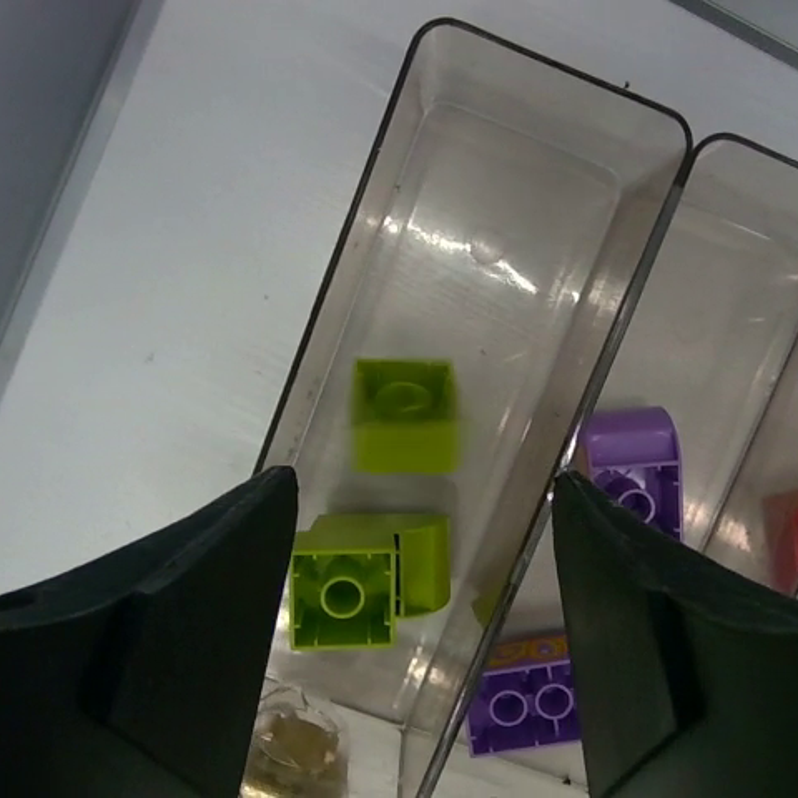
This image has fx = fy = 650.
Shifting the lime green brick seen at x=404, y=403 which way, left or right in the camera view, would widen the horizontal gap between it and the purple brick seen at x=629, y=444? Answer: left
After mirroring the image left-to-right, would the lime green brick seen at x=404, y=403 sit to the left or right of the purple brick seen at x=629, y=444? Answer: right
